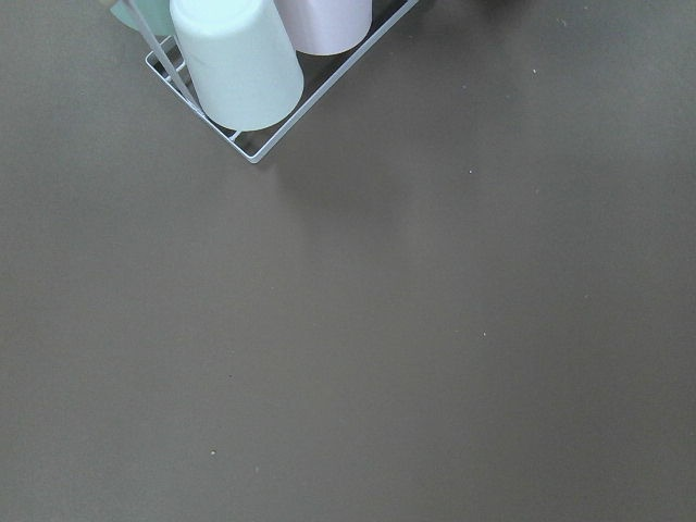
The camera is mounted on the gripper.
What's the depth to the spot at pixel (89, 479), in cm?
approximately 38.2 cm
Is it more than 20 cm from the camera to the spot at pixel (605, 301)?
yes
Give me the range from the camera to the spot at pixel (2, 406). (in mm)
approximately 387 mm
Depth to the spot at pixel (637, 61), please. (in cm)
approximately 38.5 cm
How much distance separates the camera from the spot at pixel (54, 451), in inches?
approximately 15.1 in
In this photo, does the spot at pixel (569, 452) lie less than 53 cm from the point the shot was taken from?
yes
